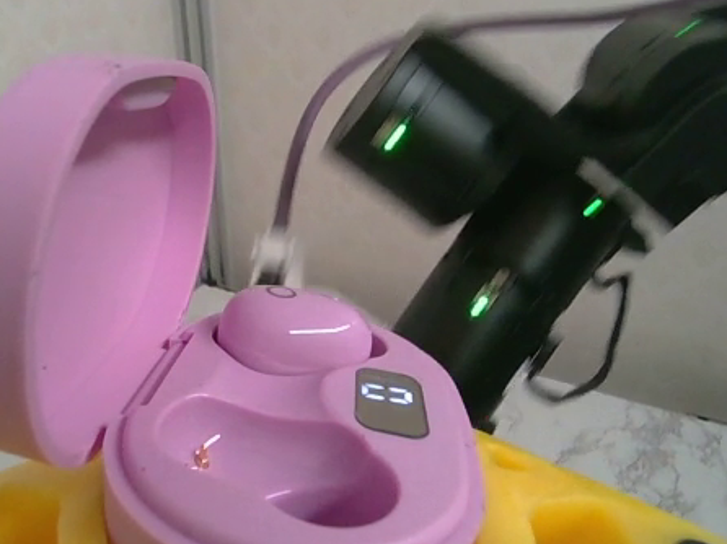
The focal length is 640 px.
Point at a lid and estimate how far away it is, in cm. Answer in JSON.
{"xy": [74, 238], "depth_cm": 7.1}
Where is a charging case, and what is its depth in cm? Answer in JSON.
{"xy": [287, 450], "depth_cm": 6.8}
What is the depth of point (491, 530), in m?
0.060
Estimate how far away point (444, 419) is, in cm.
7.2
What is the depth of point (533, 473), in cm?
7.1
